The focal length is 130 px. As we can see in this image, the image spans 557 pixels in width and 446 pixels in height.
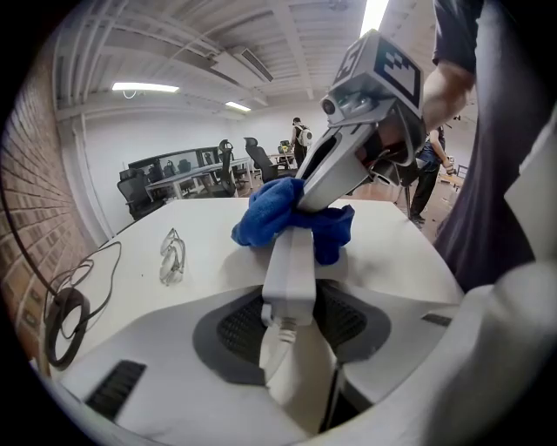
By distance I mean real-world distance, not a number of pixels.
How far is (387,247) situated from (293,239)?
151 millimetres

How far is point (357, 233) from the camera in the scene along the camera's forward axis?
199mm

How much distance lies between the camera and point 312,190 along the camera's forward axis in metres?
0.110

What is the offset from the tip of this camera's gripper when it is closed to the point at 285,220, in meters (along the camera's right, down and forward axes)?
(-0.011, -0.050, 0.008)

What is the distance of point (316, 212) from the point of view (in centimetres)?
12.5

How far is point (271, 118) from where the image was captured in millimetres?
4030

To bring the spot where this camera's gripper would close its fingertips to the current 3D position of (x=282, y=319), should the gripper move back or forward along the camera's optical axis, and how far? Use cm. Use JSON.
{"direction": "back", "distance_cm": 2.9}

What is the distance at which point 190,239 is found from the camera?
8.36 inches

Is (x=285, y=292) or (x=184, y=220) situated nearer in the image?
(x=285, y=292)

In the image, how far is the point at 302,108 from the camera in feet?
12.404

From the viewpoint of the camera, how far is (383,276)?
125mm

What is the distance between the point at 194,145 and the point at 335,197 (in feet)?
15.668

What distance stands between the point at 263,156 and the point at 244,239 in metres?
2.254

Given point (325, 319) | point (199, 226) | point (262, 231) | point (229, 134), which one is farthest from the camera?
point (229, 134)

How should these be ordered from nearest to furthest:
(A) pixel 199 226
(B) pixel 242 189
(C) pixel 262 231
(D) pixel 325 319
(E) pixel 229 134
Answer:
1. (D) pixel 325 319
2. (C) pixel 262 231
3. (A) pixel 199 226
4. (B) pixel 242 189
5. (E) pixel 229 134

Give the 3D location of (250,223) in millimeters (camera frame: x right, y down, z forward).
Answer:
(-33, 5, 110)

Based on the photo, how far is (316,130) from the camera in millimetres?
3988

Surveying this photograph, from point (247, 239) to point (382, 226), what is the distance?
227 millimetres

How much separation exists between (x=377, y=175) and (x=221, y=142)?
2.076 meters

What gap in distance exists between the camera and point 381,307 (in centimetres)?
5.0

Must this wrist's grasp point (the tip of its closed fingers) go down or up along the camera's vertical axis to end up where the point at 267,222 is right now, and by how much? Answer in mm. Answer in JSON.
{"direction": "up", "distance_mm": 49}

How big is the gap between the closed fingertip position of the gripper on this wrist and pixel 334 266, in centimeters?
6.0

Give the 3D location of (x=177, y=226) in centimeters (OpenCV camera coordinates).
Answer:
(-27.1, 2.3, 26.0)

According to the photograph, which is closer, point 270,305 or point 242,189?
point 270,305

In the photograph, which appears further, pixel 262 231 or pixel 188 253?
pixel 188 253

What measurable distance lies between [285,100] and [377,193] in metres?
4.342

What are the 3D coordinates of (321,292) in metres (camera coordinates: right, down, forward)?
(0.022, 0.050, 0.079)
